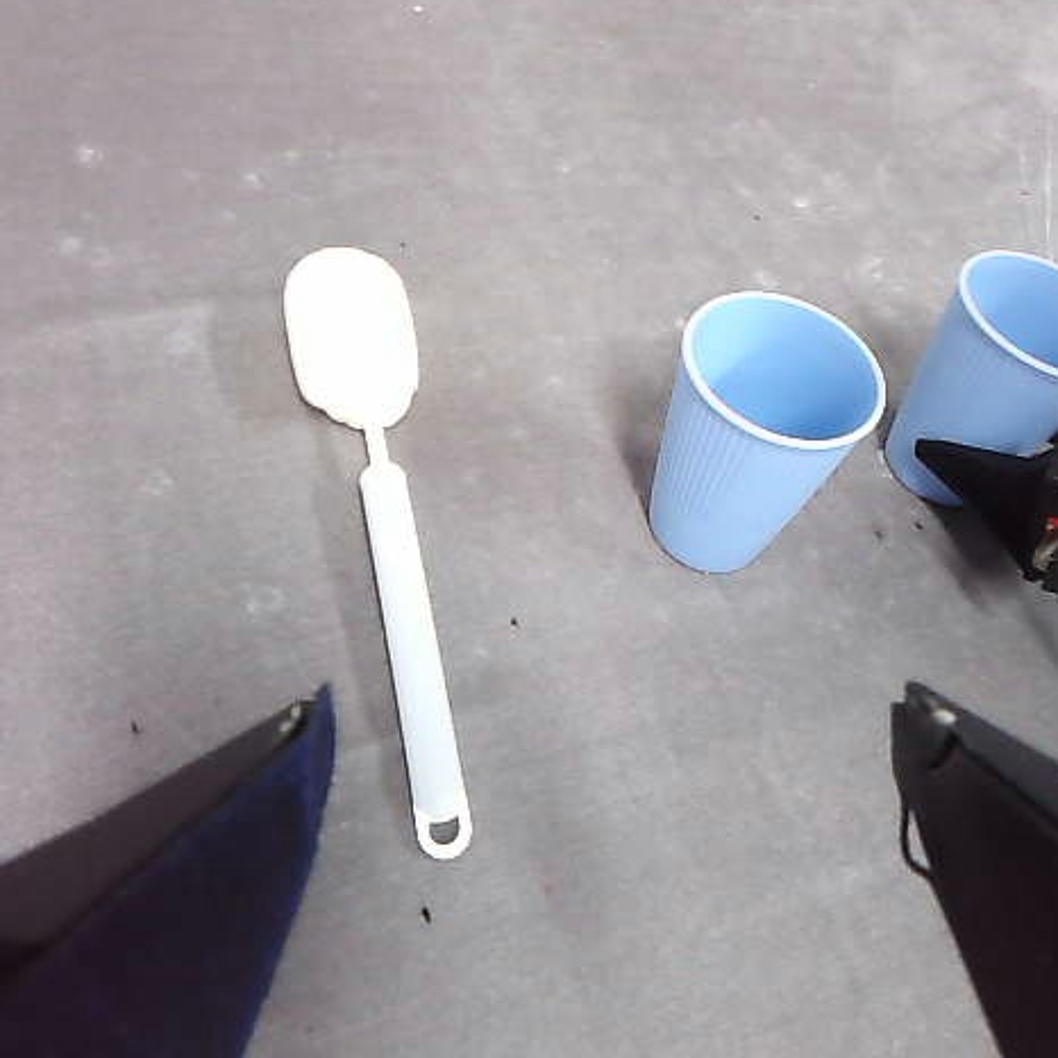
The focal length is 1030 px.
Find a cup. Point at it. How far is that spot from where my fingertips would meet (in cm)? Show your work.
Where the fingertips would meet: pixel (615, 723), depth ≈ 13.3 cm
Cup: pixel (777, 389), depth ≈ 44.8 cm
Forward = object depth − fingertip depth = 44.8 − 13.3 = 31.5 cm
Right of the fingertips ≈ 7.0 cm
Down from the fingertips ≈ -8.2 cm
Distance = √(forward² + right² + down²) = √(31.5² + 7.0² + (-8.2)²) = 33.3 cm
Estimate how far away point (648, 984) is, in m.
0.356
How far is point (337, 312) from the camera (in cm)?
44.2
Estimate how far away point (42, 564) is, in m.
0.395
